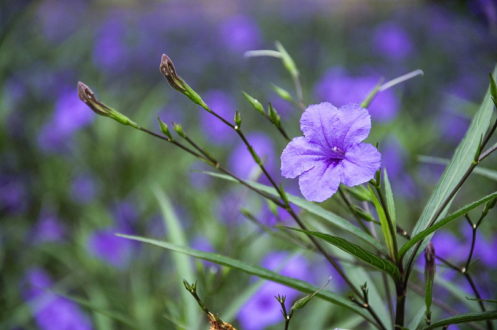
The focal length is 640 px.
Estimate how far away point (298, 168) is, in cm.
29.2
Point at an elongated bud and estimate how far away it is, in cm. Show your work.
Position in the image: (429, 278)
Edges: (428, 324), (430, 242)
Size in pixels = sqrt((430 - 428)^2 + (324 - 242)^2) = 82 px
Real size ≈ 3.9 cm
Depth = focal length * real size / size in pixels = 640 * 3.9 / 82 = 30.4 cm
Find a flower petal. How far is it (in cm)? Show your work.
Position in the image: (320, 124)
Edges: (319, 104), (322, 147)
Size in pixels = sqrt((322 - 319)^2 + (147 - 104)^2) = 43 px
Real size ≈ 2.0 cm
Depth = focal length * real size / size in pixels = 640 * 2.0 / 43 = 29.8 cm
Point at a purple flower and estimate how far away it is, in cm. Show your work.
Position in the image: (331, 150)
Edges: (300, 190), (366, 109)
Size in pixels = sqrt((366 - 300)^2 + (190 - 109)^2) = 104 px
Real size ≈ 4.8 cm
Depth = focal length * real size / size in pixels = 640 * 4.8 / 104 = 29.5 cm
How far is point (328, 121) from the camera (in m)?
0.30
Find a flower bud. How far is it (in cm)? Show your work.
Position in the image: (100, 106)
Edges: (77, 89), (138, 127)
Size in pixels = sqrt((138 - 77)^2 + (127 - 89)^2) = 72 px
Real size ≈ 3.6 cm
Depth = focal length * real size / size in pixels = 640 * 3.6 / 72 = 32.0 cm
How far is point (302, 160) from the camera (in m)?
0.30
